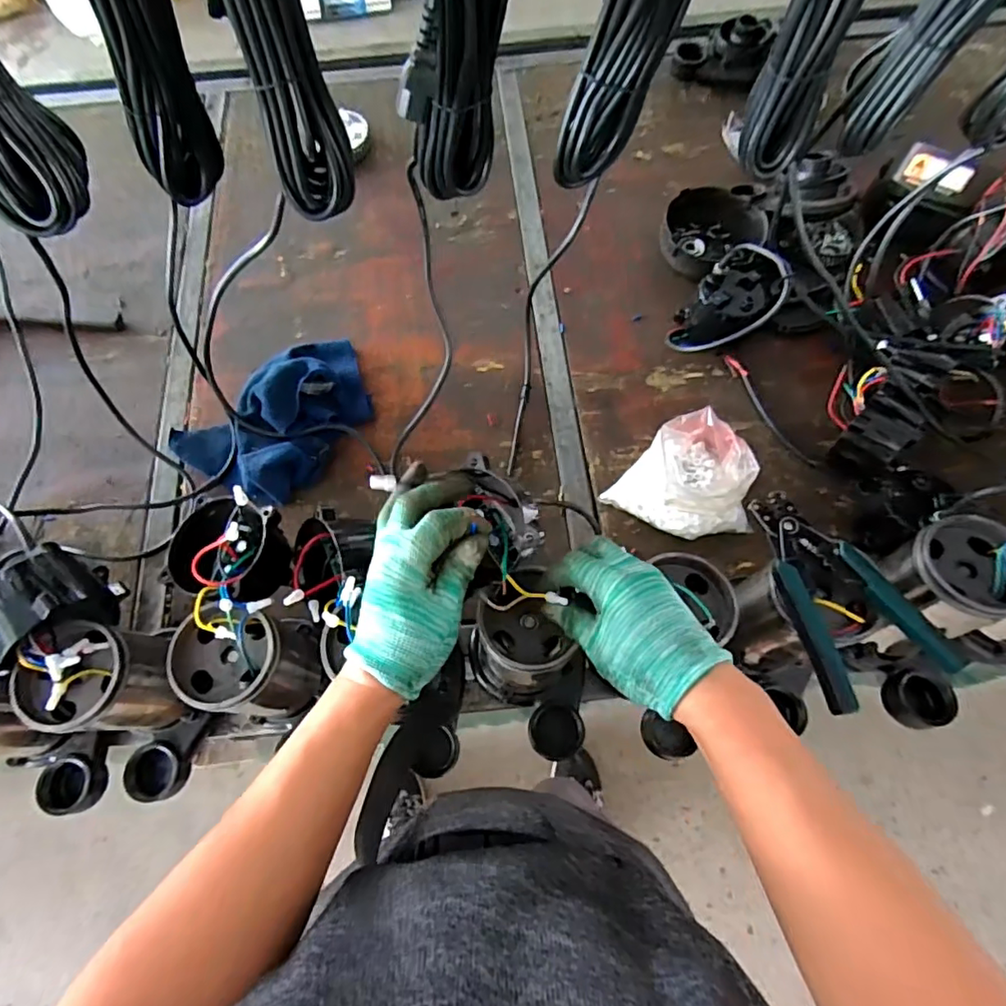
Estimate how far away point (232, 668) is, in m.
0.491
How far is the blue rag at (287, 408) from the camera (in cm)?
74.1
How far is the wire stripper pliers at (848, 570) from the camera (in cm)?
46.5
